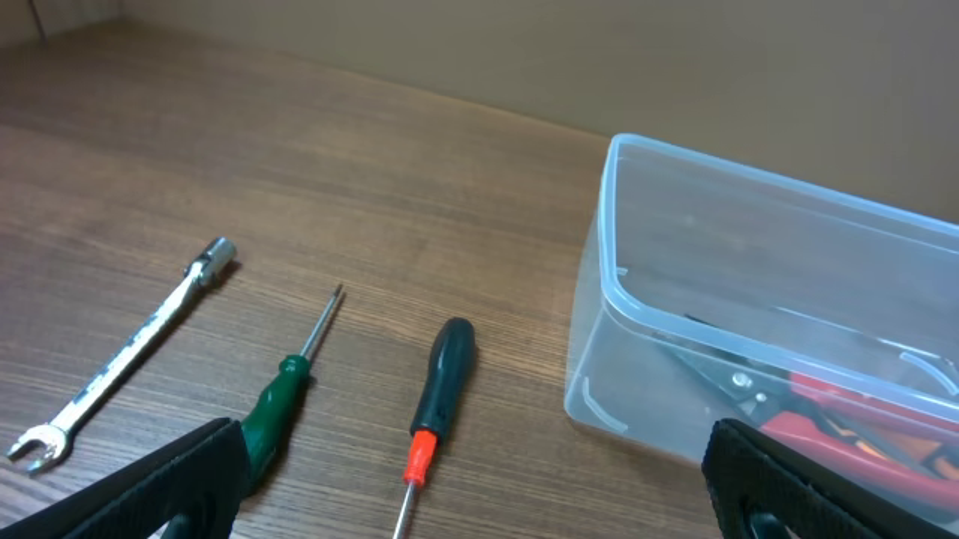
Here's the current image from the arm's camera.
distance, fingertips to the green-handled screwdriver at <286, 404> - 6.6 inches.
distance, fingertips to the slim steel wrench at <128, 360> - 8.9 inches.
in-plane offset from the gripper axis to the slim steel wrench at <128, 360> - 6.9 inches left and 2.9 inches down.
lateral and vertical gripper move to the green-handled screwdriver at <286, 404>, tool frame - 3.6 inches left and 3.4 inches down.
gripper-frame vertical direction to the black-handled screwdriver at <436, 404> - Down.
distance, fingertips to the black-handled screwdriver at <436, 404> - 5.9 inches.
